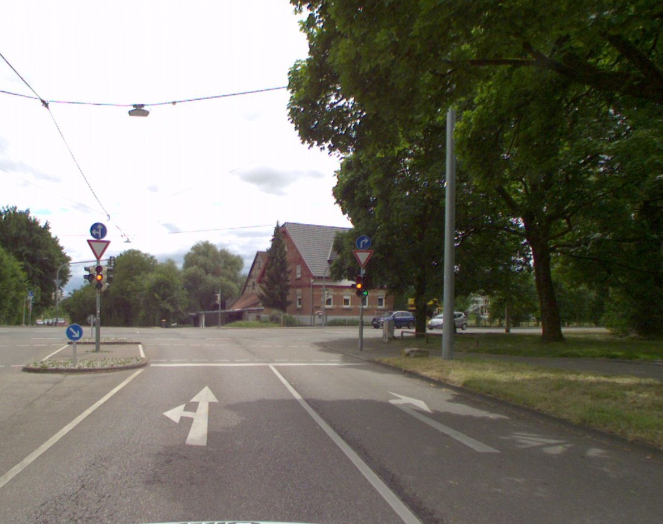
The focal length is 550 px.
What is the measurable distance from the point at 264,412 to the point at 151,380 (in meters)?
4.07

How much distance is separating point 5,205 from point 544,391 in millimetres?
64726

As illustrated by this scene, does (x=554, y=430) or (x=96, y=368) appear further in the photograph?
(x=96, y=368)

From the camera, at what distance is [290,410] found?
8361mm

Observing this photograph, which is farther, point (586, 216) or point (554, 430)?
point (586, 216)

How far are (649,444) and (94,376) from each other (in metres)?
9.98

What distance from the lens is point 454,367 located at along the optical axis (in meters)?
14.4

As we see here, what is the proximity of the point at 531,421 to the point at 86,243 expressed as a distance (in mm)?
14397

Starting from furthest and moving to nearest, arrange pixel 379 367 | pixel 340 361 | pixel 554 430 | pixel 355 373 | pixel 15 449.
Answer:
pixel 340 361 > pixel 379 367 > pixel 355 373 > pixel 554 430 > pixel 15 449

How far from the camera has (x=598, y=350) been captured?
815 inches

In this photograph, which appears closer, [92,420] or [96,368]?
[92,420]

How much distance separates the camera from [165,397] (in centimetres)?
914

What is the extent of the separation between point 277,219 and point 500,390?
46016 millimetres

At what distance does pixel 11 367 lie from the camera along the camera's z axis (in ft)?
42.5

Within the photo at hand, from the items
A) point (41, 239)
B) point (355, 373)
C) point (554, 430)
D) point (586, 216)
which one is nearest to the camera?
point (554, 430)

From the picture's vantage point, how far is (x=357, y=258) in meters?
23.6

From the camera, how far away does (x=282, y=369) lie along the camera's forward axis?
565 inches

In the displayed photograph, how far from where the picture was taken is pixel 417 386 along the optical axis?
40.3 ft

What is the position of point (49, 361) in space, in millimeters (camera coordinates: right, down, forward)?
(-7493, 2572, 13221)

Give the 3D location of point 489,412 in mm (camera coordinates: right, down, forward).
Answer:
(2367, 2374, 9263)

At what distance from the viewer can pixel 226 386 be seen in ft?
35.2

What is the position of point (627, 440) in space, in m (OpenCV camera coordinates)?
(3.35, 2.11, 7.26)

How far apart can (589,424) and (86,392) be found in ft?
25.4
